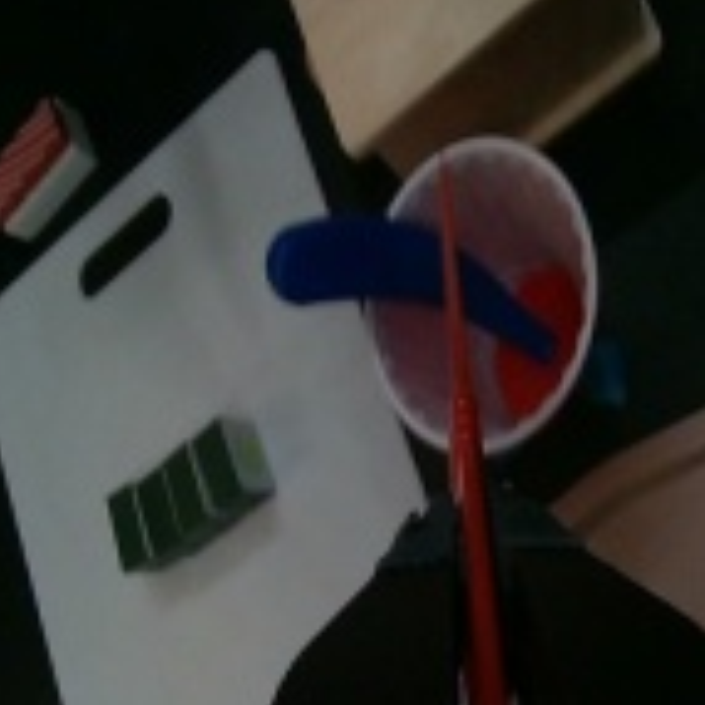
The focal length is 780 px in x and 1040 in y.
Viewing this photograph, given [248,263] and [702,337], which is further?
[248,263]

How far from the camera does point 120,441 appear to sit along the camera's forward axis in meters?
0.49

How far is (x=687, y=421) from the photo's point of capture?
35.9 centimetres

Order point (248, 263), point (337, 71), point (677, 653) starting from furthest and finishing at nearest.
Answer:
1. point (248, 263)
2. point (337, 71)
3. point (677, 653)

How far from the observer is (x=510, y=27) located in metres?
0.31

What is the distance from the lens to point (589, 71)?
1.198ft

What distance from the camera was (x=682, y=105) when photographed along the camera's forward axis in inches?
14.98

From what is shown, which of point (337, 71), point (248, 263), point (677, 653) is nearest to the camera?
point (677, 653)

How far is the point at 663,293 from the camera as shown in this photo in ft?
1.23

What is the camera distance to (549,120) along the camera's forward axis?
383mm

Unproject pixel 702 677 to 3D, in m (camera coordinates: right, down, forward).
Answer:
(0.036, 0.025, 0.076)

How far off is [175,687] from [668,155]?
1.155 feet

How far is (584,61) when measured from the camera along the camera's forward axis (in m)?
0.36

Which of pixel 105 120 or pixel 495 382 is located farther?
pixel 105 120

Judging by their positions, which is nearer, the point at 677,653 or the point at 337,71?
the point at 677,653

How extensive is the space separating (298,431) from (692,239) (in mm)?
221

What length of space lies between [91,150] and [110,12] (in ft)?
0.23

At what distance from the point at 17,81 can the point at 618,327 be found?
432mm

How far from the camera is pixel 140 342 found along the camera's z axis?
495mm

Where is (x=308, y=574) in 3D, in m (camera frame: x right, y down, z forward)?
(-0.024, 0.092, 0.425)

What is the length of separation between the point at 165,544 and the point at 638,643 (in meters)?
0.38

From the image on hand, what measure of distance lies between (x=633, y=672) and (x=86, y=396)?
47.5 cm

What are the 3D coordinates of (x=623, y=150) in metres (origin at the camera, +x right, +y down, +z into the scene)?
(0.139, -0.077, 0.391)
